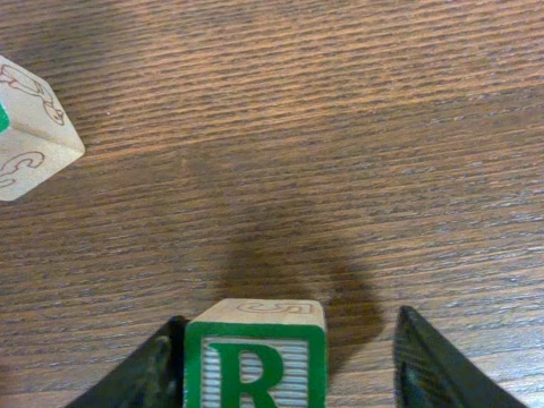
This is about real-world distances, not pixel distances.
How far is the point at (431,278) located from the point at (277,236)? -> 0.047 metres.
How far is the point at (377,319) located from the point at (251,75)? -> 0.086 metres.
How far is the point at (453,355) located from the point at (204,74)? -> 0.106 metres.
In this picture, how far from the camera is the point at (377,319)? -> 0.108 metres.
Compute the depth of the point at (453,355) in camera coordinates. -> 0.070 metres.
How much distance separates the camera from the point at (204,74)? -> 0.121 metres.
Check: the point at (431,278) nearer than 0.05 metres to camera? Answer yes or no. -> No.
